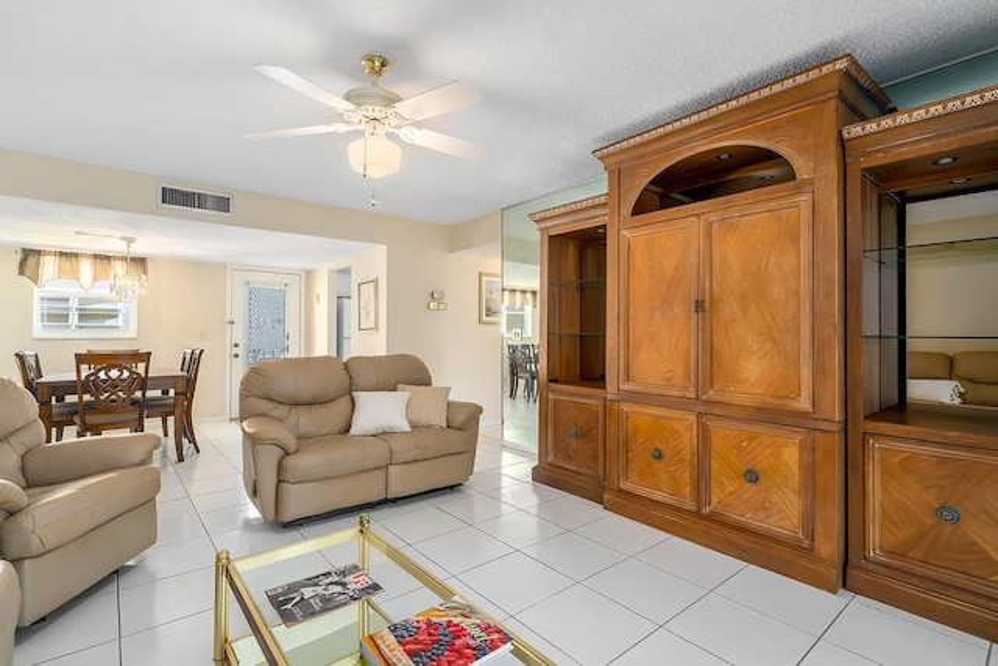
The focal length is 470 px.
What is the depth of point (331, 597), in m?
1.543
